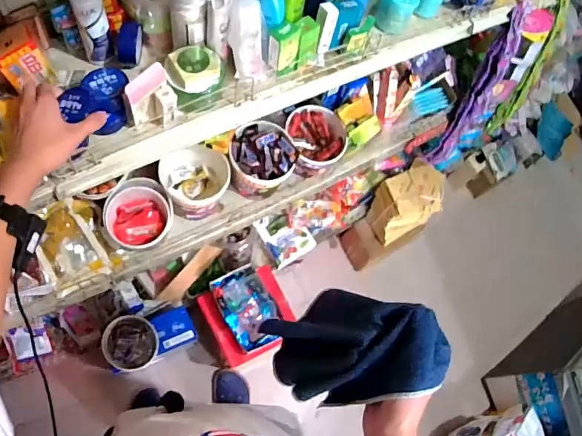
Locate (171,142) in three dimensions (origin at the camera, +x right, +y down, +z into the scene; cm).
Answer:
(-18.0, -11.5, 66.7)

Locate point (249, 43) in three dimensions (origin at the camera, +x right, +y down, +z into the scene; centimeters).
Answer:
(-4.9, -24.0, 59.9)

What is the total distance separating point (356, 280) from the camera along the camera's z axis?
5.807 feet

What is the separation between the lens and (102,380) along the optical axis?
1.391 m

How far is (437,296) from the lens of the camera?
6.053 feet

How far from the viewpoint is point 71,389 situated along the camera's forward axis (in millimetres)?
1236

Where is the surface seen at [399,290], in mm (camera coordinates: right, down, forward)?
(457, 294, 1831)

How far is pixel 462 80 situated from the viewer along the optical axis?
1340 millimetres

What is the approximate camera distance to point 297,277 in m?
1.705

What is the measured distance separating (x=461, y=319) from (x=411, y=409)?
1.590m

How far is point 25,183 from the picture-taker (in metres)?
0.429

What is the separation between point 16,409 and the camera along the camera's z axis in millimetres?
1187

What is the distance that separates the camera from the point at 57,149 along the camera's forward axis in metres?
0.470
